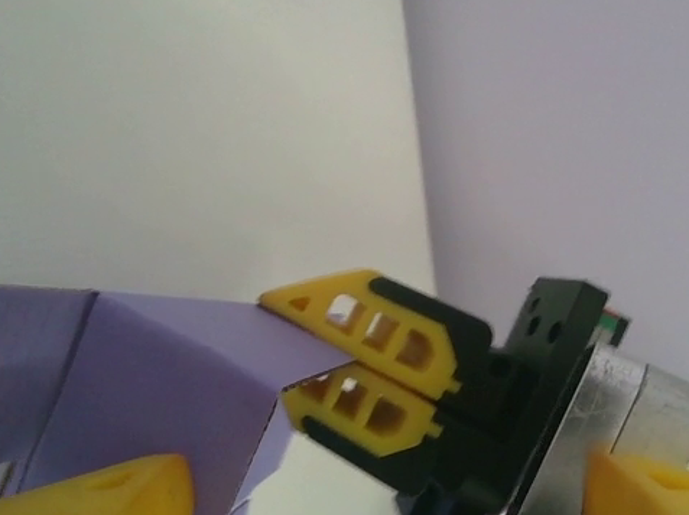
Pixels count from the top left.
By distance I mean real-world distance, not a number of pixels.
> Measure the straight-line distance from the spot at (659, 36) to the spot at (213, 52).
Roughly 51.1cm
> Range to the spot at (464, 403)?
Roughly 14.6cm
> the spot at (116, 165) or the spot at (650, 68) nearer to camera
The spot at (116, 165)
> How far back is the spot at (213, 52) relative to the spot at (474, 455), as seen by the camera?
Roughly 23.6cm
